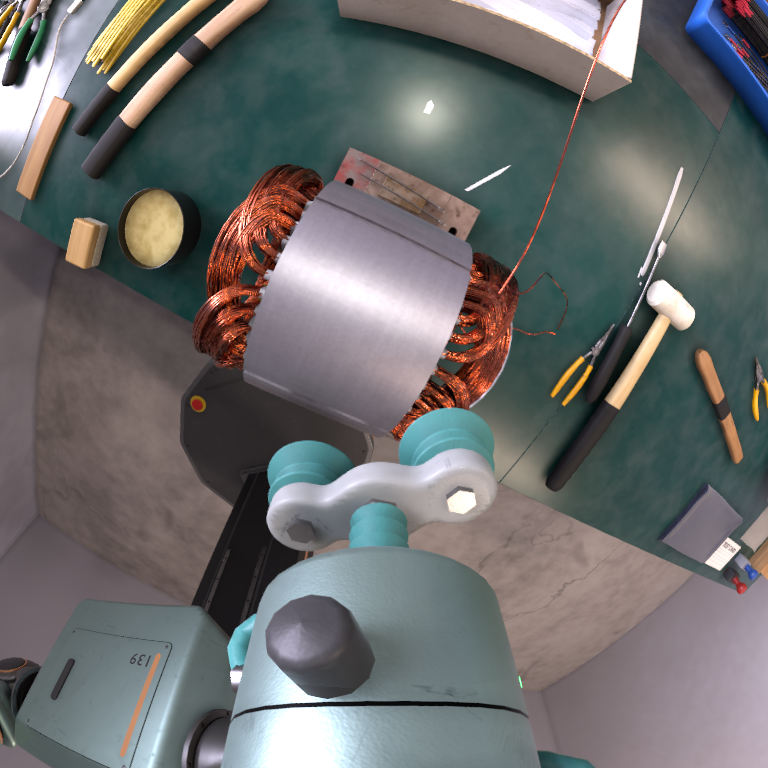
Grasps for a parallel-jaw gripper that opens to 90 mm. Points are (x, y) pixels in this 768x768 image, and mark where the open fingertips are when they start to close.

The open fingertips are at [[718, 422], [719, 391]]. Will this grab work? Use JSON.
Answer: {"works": false, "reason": "too_narrow"}

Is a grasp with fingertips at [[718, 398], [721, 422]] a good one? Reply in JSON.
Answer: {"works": false, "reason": "too_narrow"}

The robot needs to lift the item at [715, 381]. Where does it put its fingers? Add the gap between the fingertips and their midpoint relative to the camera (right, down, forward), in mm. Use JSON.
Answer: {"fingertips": [[710, 422], [729, 399]], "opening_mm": 51, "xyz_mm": [503, 40, 426]}

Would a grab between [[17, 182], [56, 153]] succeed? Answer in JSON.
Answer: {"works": false, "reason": "slips"}

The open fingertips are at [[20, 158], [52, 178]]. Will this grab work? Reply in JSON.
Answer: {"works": true}

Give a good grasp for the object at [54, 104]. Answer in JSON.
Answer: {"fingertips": [[28, 149], [53, 165]]}

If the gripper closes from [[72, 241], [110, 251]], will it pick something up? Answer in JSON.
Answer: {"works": true}

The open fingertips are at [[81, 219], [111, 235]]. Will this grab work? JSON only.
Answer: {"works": true}

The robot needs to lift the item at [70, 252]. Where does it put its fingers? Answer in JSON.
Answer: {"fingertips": [[82, 274], [101, 206]]}

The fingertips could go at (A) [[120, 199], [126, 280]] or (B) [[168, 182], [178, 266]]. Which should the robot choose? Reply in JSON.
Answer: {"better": "B", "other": "slips"}

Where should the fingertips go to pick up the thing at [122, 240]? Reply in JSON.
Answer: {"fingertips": [[164, 270], [167, 184]]}

